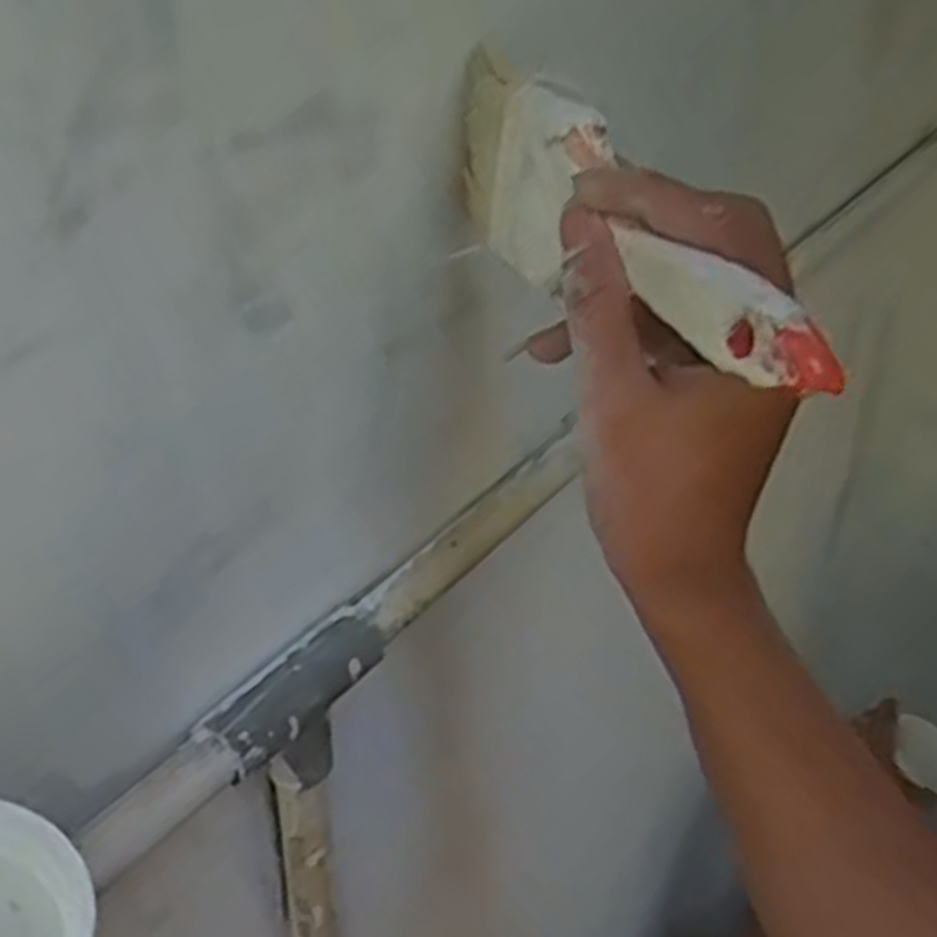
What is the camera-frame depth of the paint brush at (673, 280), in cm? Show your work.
Edge pixels: (479, 48), (839, 393)
True size across the view: about 15.6 cm
Size in pixels = sqrt((839 - 479)^2 + (393 - 48)^2) = 499 px
Focal length: about 1130 px
Distance = focal length * true size / size in pixels = 1130 * 15.6 / 499 = 35.3 cm
